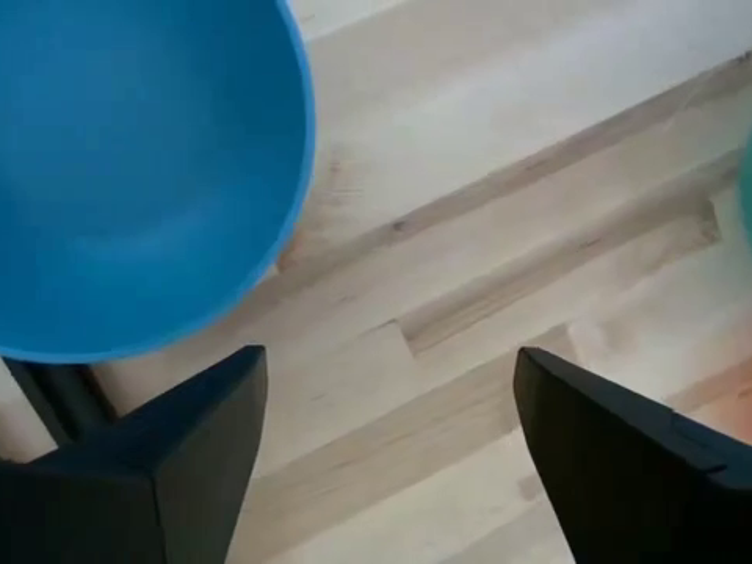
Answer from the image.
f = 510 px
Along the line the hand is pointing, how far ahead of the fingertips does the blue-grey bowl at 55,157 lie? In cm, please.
Around 11.9cm
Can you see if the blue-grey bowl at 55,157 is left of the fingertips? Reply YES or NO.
YES
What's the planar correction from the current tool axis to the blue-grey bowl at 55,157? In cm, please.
13.0cm left, 3.5cm up
